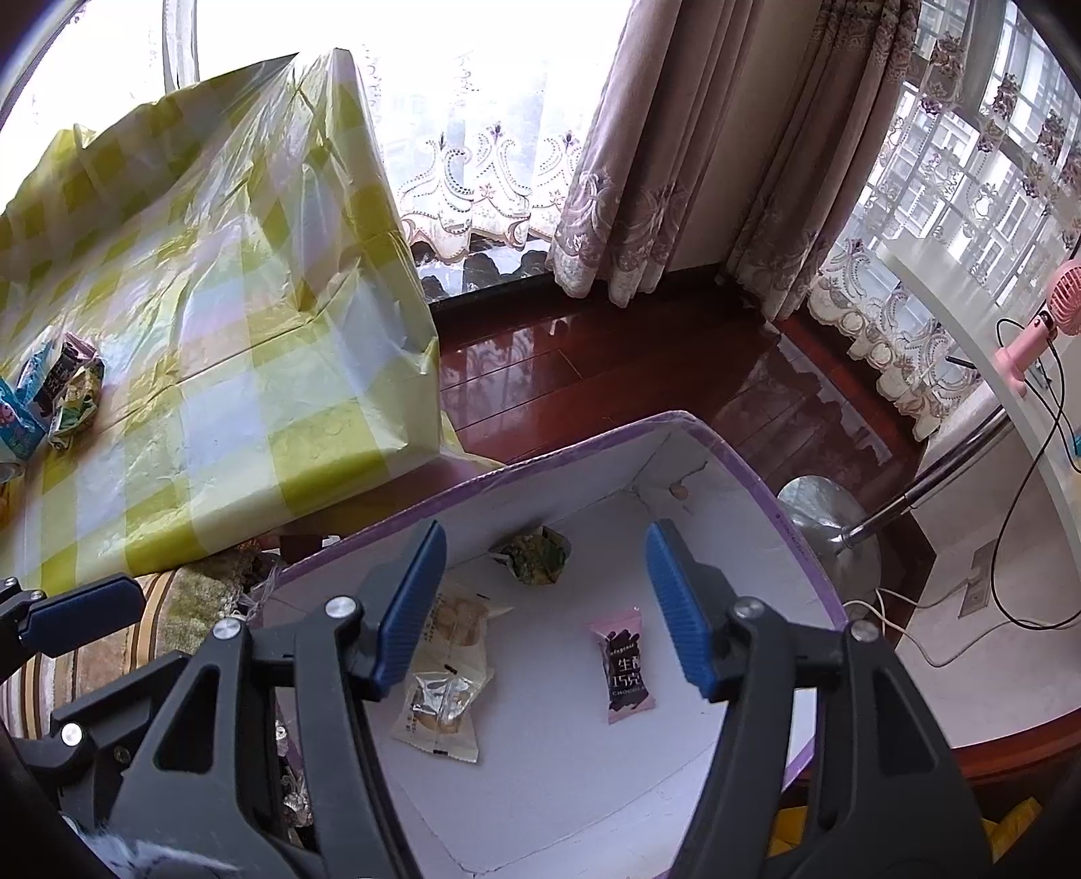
Trimming the picture strip by strip from its top, does the small packet near (x=534, y=556) survive longer than the pink packet near (x=628, y=697)?

no

After rotating the image 180 degrees, would the pink packet near (x=628, y=697) be shown higher than the small packet near (x=534, y=556)?

yes

